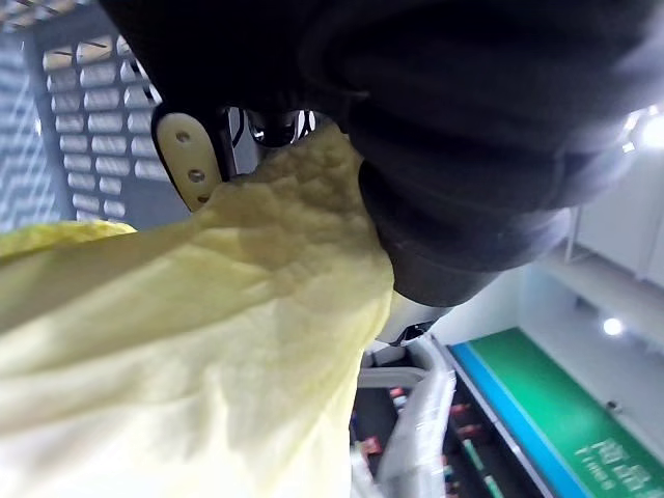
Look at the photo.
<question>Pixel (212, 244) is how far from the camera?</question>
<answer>8.4cm.</answer>
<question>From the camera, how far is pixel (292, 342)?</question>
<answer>7.9cm.</answer>
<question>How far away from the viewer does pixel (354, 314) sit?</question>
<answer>8.3cm.</answer>
